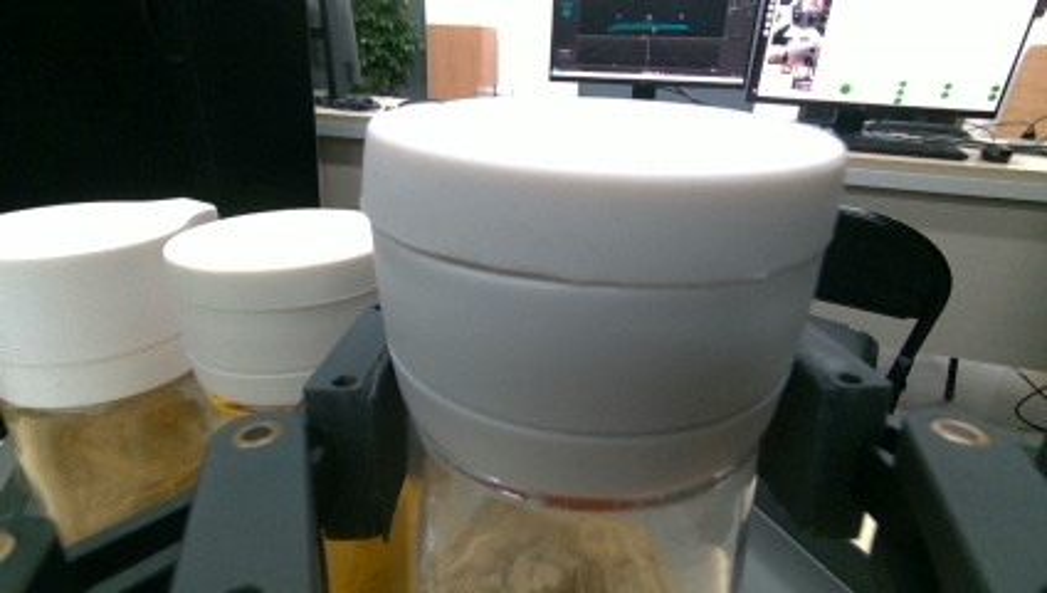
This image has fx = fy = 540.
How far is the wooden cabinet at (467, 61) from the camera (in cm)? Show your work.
Actual span ≈ 52.5 cm
Endpoints: (425, 61), (497, 61)
Apparent span = 497 − 425 = 72 px
Depth = focal length × actual span / apparent span = 540 × 52.5 / 72 = 393.8 cm
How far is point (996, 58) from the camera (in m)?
1.28
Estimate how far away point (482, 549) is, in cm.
7.6
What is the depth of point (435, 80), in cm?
383.3
